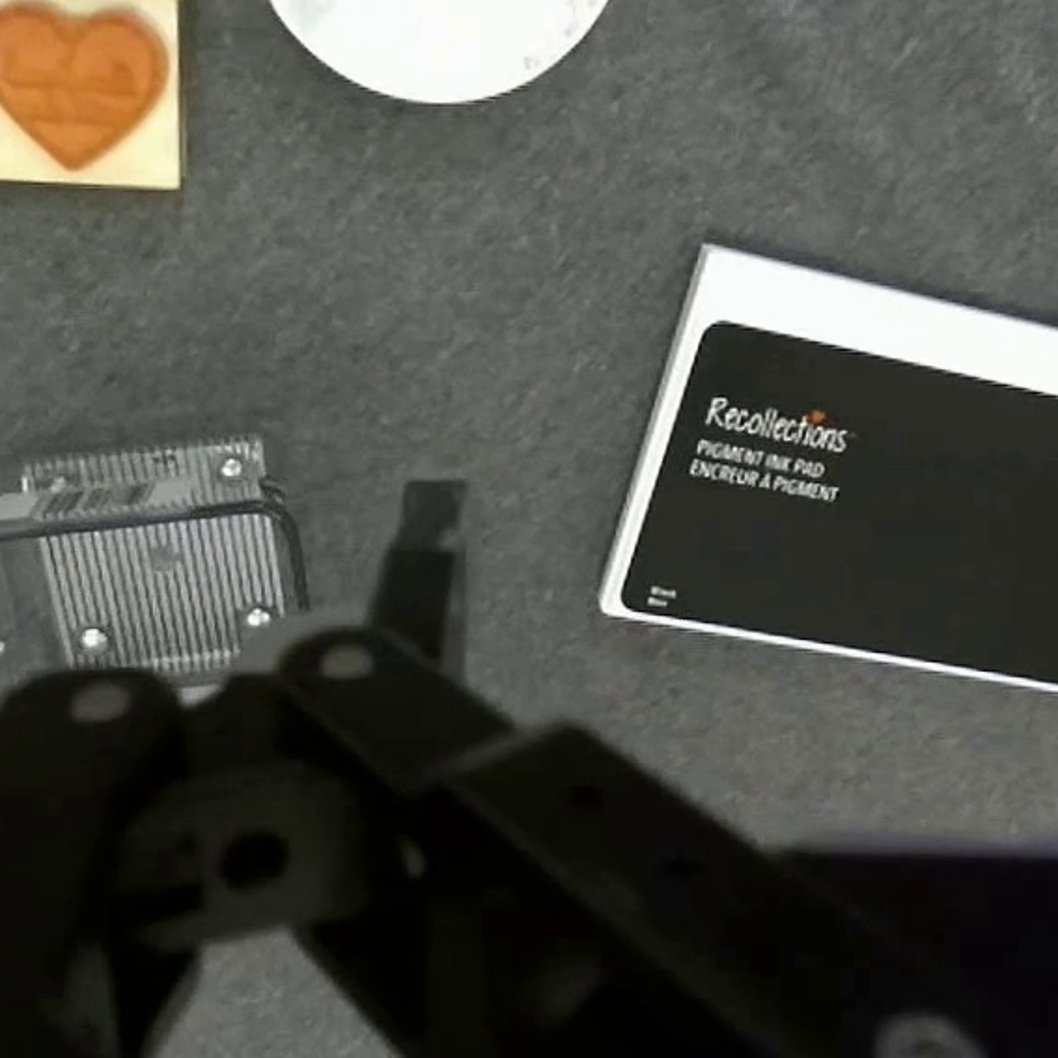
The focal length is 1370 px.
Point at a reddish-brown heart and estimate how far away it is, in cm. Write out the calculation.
Pixel: (73, 71)
Opposite edges: (13, 120), (122, 12)
Size in the image = √((122 - 13)² + (120 - 12)²) = 153 px
True size ≈ 4.0 cm
Depth = focal length × true size / size in the image = 1370 × 4.0 / 153 = 35.8 cm
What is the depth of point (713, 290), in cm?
41.1
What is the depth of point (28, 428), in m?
0.406
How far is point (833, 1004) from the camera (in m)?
0.072
